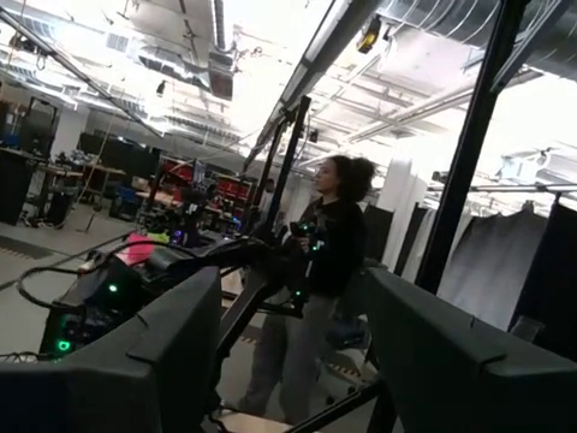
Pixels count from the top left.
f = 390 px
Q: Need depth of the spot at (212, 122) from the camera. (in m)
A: 5.5
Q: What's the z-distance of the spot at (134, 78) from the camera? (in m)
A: 5.4
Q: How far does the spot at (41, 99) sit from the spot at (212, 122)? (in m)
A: 2.3
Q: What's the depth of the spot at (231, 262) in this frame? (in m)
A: 0.7
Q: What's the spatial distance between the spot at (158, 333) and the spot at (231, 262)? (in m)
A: 0.7
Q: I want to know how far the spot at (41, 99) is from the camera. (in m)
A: 5.0
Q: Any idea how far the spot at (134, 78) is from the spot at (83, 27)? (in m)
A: 0.9
